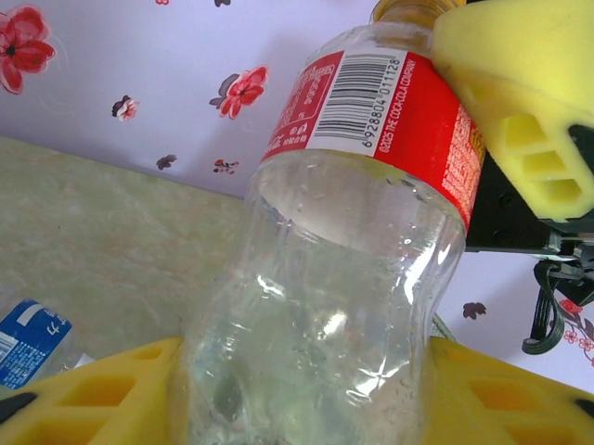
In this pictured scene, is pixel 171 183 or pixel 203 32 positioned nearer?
pixel 203 32

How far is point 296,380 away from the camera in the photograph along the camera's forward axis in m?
0.074

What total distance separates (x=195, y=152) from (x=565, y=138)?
2.302ft

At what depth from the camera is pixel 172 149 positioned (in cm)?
68.5

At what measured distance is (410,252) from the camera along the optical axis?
0.081m

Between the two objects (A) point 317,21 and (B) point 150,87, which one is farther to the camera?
(A) point 317,21

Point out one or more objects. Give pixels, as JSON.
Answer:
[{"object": "red-labelled bottle", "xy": [343, 260]}]

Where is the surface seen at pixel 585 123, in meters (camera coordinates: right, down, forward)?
(0.059, -0.020, 0.073)

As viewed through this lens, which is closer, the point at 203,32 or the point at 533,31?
the point at 533,31

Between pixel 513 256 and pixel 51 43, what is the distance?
785 millimetres

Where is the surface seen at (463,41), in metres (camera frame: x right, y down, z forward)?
(0.037, -0.040, 0.080)

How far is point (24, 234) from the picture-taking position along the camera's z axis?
1.361 feet

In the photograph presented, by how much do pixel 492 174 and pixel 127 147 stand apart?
2.025 feet

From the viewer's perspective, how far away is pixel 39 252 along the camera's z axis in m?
0.414

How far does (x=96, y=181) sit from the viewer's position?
55.6 centimetres

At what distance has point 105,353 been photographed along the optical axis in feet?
1.295

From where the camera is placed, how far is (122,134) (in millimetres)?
601

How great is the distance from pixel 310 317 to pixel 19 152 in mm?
565
